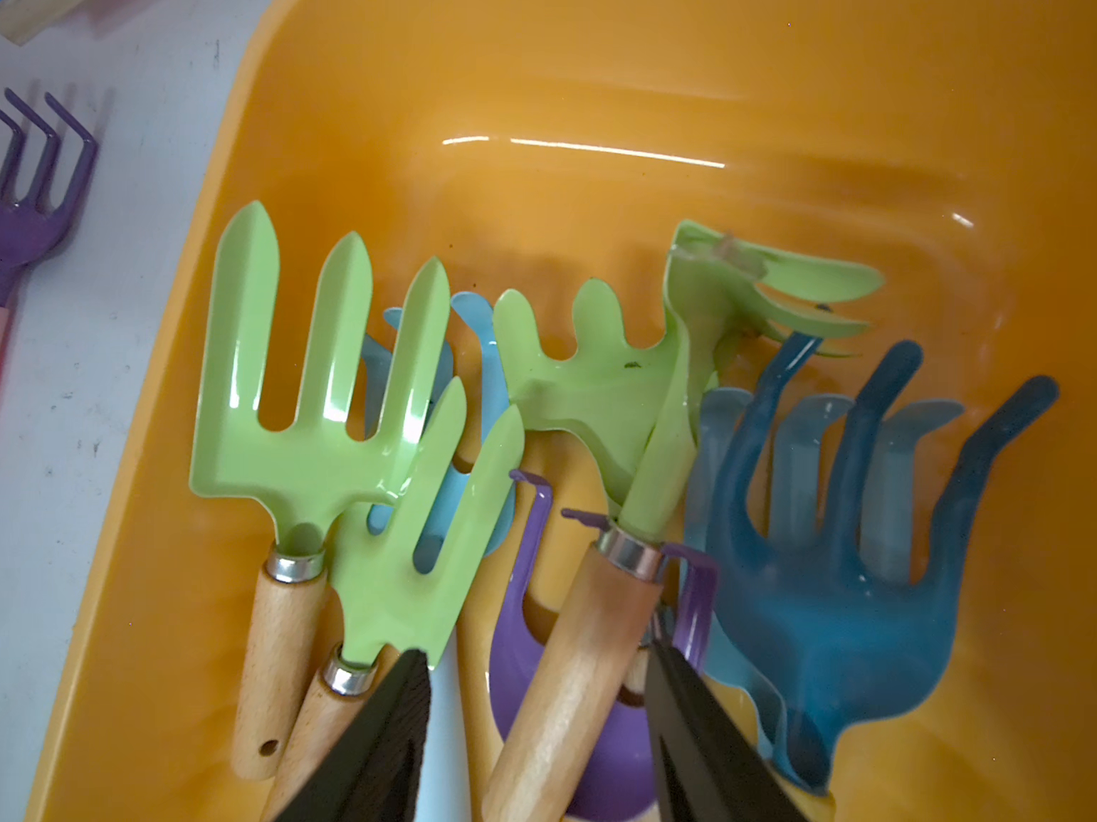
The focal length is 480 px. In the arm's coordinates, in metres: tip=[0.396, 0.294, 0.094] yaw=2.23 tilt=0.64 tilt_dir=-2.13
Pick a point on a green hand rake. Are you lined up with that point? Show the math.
Green hand rake: pixel (653, 448)
Going straight down, the gripper lands at: (581, 621)
Offset right in the picture: about 0.019 m
Offset up in the picture: about 0.043 m
Picture right, in the arm's axes = (cos(yaw), sin(yaw)) = (cos(2.23), sin(2.23)) = (-0.612, 0.790)
Picture up, in the arm's axes = (-sin(yaw), cos(yaw)) = (-0.790, -0.612)
Move = offset right * picture right + offset up * picture up = 0.019 * (-0.612, 0.790) + 0.043 * (-0.790, -0.612) = (-0.046, -0.011) m
New position = tip + move = (0.396, 0.294) + (-0.046, -0.011) = (0.350, 0.283) m
Length of the move = sqrt((-0.046)^2 + (-0.011)^2) = 0.047 m
Lined up (within 0.02 m)? 0.047 >= 0.02, so no
